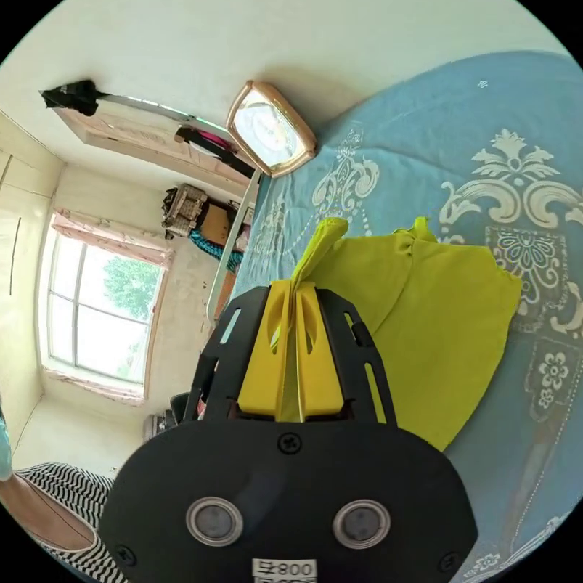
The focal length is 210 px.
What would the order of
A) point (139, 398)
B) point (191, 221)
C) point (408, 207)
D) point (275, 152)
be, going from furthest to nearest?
point (139, 398) > point (191, 221) > point (275, 152) > point (408, 207)

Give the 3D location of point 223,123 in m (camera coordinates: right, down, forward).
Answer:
(-0.465, -1.148, 1.082)

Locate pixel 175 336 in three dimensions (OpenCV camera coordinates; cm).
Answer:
(-259.8, 100.8, 411.7)

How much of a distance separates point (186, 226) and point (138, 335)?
3.04 m

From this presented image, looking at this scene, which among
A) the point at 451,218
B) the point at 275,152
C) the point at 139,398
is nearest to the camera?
the point at 451,218

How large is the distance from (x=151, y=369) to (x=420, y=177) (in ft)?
18.07

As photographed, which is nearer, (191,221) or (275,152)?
(275,152)

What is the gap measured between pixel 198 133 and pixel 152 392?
5389 mm

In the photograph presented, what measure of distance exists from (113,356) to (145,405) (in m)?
1.46

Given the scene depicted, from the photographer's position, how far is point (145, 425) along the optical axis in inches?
149.71

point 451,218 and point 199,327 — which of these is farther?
point 199,327

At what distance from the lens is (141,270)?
362.3cm

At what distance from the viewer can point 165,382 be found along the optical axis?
4.16 m

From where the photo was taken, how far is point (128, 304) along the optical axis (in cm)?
368.4

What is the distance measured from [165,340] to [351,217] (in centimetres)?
474.5

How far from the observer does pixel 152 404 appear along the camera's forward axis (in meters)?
4.06

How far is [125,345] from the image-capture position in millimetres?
3801

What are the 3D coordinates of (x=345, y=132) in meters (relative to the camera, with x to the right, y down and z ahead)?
(0.230, -0.671, 0.699)

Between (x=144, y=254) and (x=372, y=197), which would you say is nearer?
(x=372, y=197)

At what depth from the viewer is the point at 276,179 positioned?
1.25 meters

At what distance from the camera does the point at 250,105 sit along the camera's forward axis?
79.1 cm

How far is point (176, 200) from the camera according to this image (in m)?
2.60

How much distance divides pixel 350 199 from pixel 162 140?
2.14m
